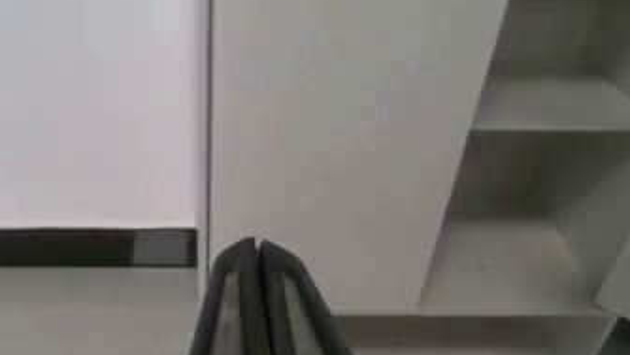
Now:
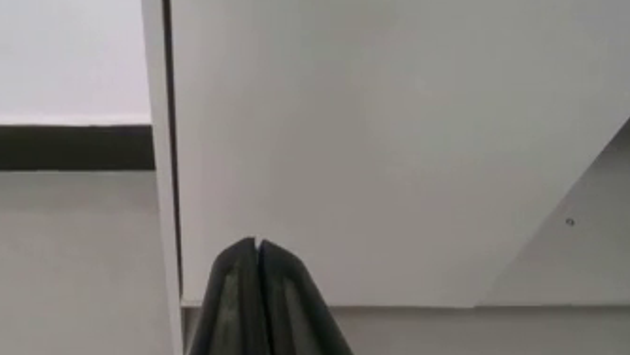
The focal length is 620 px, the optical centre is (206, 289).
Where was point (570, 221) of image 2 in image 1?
[480, 265]
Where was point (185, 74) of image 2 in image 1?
[217, 123]
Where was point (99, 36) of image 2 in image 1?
[149, 161]
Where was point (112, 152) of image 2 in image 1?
[157, 251]
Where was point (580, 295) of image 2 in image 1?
[490, 307]
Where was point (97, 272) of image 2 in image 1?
[139, 328]
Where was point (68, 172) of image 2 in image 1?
[117, 266]
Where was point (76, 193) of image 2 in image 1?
[123, 279]
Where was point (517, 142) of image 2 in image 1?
[409, 169]
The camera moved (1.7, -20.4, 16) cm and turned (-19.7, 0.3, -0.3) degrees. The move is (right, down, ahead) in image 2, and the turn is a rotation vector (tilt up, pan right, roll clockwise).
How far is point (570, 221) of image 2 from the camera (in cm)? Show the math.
In image 1: (480, 265)
Lens distortion: small
With the camera's turn undone = (480, 265) rotated by (19.7, -0.3, 0.3) degrees = (498, 42)
Disparity in y = 42 - 221 = -179 px
Pixels from centre = 42 - 289 = -247 px
Depth = (focal length * move down - pixels from centre * move ahead) / disparity = (620 * (-20.4) - (-247) * 16) / (-179) = (-12648 - (-3952)) / (-179) = -8696 / (-179) = 48.6 cm
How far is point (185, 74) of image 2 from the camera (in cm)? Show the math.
In image 1: (217, 123)
Lens distortion: small
With the camera's turn undone = (217, 123) rotated by (19.7, -0.3, 0.3) degrees = (217, -140)
Disparity in y = -140 - 74 = -214 px
Pixels from centre = -140 - 289 = -429 px
Depth = (focal length * move down - pixels from centre * move ahead) / disparity = (620 * (-20.4) - (-429) * 16) / (-214) = (-12648 - (-6864)) / (-214) = -5784 / (-214) = 27.0 cm
